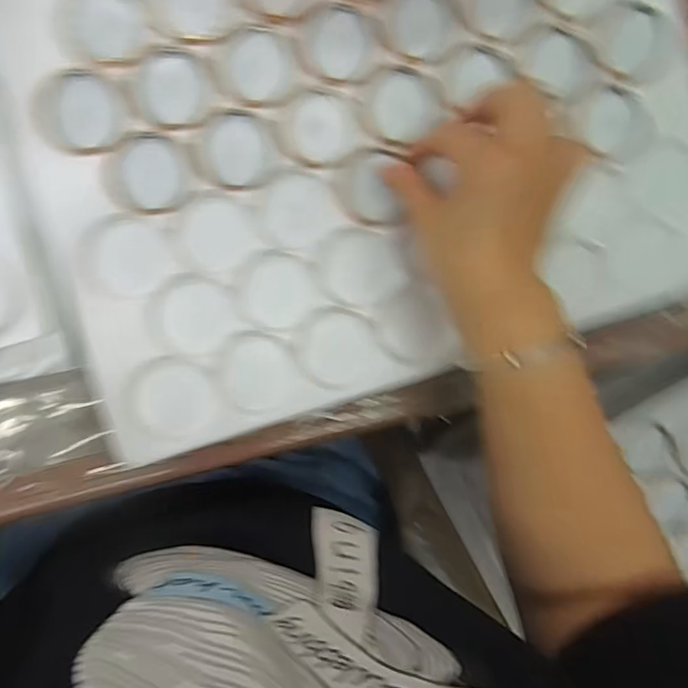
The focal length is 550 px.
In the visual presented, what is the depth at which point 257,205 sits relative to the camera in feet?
1.160

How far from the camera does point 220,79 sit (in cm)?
34.4

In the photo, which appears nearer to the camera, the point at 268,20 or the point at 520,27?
the point at 268,20

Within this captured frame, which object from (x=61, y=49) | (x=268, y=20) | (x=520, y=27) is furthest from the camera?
(x=520, y=27)

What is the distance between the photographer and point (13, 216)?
31.6cm

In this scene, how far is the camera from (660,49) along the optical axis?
1.432 feet

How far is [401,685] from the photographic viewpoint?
0.234 m

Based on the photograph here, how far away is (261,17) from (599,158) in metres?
0.246

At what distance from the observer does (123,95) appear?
326 mm

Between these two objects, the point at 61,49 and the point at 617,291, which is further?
the point at 617,291

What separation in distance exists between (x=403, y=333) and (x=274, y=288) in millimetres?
94

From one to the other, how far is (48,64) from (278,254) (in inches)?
7.26

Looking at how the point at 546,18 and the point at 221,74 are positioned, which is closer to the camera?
the point at 221,74

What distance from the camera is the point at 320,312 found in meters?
0.370

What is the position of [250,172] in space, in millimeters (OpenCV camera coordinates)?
(-64, -111, 354)

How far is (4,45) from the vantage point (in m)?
0.310

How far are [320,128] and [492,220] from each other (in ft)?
0.428

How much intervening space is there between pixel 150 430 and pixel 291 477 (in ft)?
0.566

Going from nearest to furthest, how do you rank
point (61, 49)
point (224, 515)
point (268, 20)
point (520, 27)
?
point (61, 49), point (268, 20), point (520, 27), point (224, 515)

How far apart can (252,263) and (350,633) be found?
217mm

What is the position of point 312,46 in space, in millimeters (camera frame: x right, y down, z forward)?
(-25, -190, 360)

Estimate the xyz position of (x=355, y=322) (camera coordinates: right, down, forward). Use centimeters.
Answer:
(0.3, -1.4, 37.8)

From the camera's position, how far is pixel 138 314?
331mm
